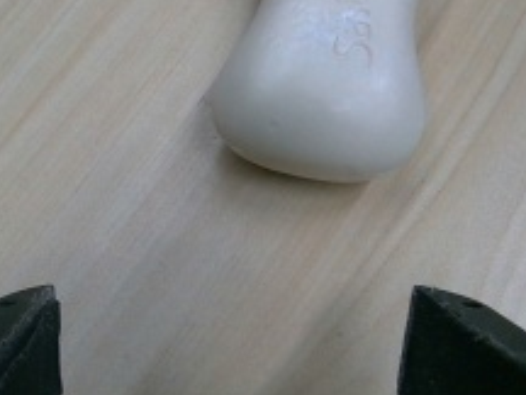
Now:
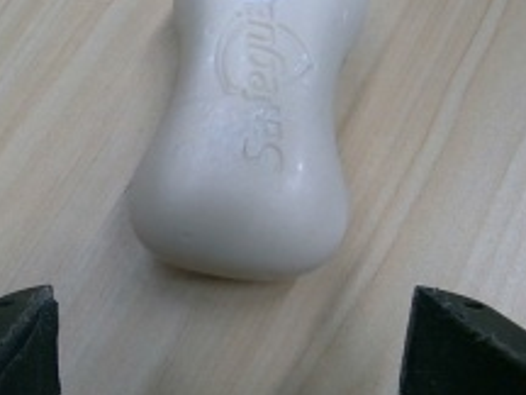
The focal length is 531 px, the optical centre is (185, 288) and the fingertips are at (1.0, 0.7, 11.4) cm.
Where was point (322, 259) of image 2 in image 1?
[398, 161]
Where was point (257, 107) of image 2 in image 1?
[348, 9]
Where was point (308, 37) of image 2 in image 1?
out of view
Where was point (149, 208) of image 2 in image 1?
[237, 98]
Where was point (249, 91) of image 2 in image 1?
out of view
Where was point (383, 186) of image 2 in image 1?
[450, 113]
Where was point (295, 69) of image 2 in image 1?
out of view
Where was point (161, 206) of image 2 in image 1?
[251, 94]
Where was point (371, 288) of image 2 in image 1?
[434, 205]
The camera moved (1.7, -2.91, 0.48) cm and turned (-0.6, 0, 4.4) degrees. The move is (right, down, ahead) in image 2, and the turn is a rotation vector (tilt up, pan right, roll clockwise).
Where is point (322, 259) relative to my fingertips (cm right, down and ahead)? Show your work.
Match in image 1: (398, 161)
Lens distortion: small
Corrected for the turn = (398, 161) rotated by (0.6, 0, -4.4) degrees = (388, 139)
Parallax in y = 139 - 259 = -120 px
Pixels from centre = 139 - 288 = -149 px
Depth = (focal length * move down - pixels from centre * move ahead) / parallax = (531 * (-2.91) - (-149) * 0.48) / (-120) = (-1545.21 - (-71.52)) / (-120) = -1473.69 / (-120) = 12.3 cm
Right of the camera = (x - centre x) * depth / focal length = (322 - 185) * 12.3 / 531 = 3.2 cm
Down from the camera = (y - centre y) * depth / focal length = (259 - 288) * 12.3 / 531 = -0.7 cm
From the fingertips = (right, down, depth) - fingertips = (3.2, -0.7, 12.3) - (1.0, 0.7, 11.4) = (2.2, -1.4, 0.9) cm
Would closing now pinch that exact spot? maybe
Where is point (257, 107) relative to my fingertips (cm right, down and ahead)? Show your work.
Match in image 1: (348, 9)
Lens distortion: small
Corrected for the turn = (348, 9) rotated by (0.6, 0, -4.4) degrees = (327, -10)
Parallax in y = -10 - 107 = -117 px
Pixels from centre = -10 - 288 = -298 px
Depth = (focal length * move down - pixels from centre * move ahead) / parallax = (531 * (-2.91) - (-298) * 0.48) / (-117) = (-1545.21 - (-143.04)) / (-117) = -1402.17 / (-117) = 12.0 cm
Right of the camera = (x - centre x) * depth / focal length = (257 - 185) * 12.0 / 531 = 1.6 cm
Down from the camera = (y - centre y) * depth / focal length = (107 - 288) * 12.0 / 531 = -4.1 cm
From the fingertips = (right, down, depth) - fingertips = (1.6, -4.1, 12.0) - (1.0, 0.7, 11.4) = (0.6, -4.8, 0.6) cm
Would closing now pinch that exact spot? no
